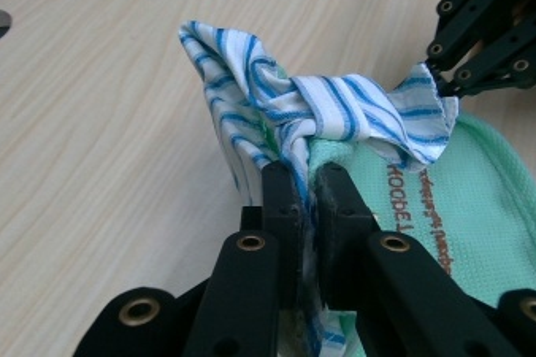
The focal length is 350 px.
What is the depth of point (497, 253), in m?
0.191
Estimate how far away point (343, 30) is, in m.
0.277
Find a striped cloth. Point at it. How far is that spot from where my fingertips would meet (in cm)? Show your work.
Where the fingertips would meet: pixel (300, 189), depth ≈ 11.4 cm
Striped cloth: pixel (275, 111), depth ≈ 10.0 cm
Forward = object depth − fingertip depth = 10.0 − 11.4 = -1.4 cm
Right of the fingertips ≈ -0.8 cm
Down from the fingertips ≈ -2.3 cm
Total distance = √(forward² + right² + down²) = √((-1.4)² + (-0.8)² + (-2.3)²) = 2.8 cm
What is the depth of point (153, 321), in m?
0.055
